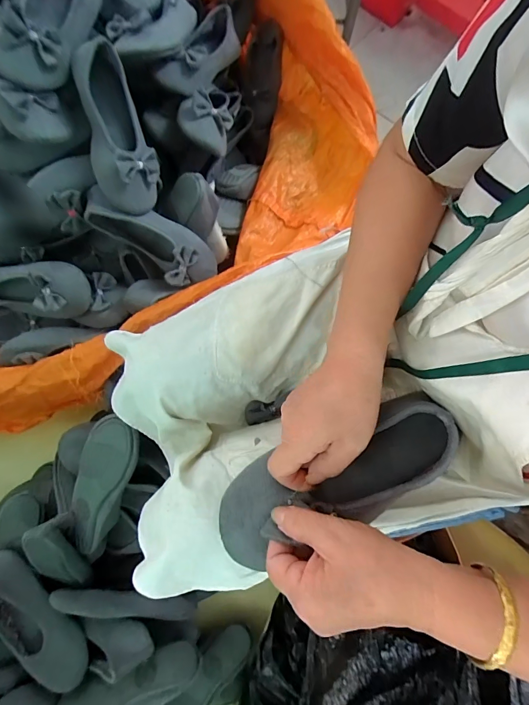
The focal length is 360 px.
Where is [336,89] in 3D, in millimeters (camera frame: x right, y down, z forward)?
(142, -521, 708)

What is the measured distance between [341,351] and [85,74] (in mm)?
569

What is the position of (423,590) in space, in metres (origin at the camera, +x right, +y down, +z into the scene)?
(0.100, 0.150, 0.225)

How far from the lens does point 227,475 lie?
356 mm

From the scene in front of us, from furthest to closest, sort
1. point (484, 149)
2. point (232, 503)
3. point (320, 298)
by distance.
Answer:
1. point (320, 298)
2. point (232, 503)
3. point (484, 149)

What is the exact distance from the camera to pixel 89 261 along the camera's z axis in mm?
720

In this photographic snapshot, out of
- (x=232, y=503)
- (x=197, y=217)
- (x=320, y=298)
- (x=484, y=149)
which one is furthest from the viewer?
(x=197, y=217)

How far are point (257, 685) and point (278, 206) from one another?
2.767ft

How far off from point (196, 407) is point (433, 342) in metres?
0.25

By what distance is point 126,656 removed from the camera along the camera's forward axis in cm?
57.2

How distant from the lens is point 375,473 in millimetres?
338

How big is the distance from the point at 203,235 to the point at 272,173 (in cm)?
18.9

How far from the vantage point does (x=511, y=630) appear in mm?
215

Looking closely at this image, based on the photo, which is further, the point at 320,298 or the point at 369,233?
the point at 320,298

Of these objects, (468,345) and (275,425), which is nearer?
(468,345)

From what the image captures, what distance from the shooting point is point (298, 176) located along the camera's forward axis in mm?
739

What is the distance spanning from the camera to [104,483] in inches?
21.50

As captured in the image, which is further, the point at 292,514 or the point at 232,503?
the point at 232,503

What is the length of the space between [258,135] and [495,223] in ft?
2.63

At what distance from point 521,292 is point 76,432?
671 mm

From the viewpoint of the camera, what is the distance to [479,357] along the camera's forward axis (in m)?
0.25

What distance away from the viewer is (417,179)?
303 millimetres

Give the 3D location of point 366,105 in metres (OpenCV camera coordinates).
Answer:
(0.188, -0.452, 0.656)
